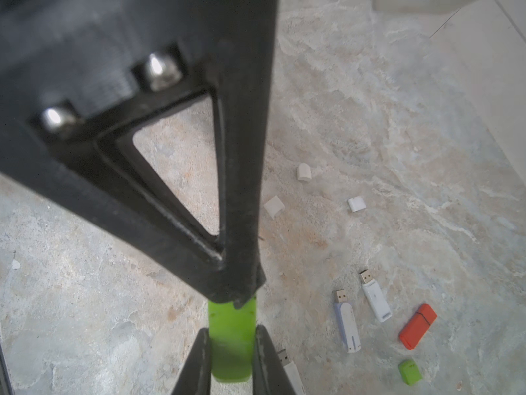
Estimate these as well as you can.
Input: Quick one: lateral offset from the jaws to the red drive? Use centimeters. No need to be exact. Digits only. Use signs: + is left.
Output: -23
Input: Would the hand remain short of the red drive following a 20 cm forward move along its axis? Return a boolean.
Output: false
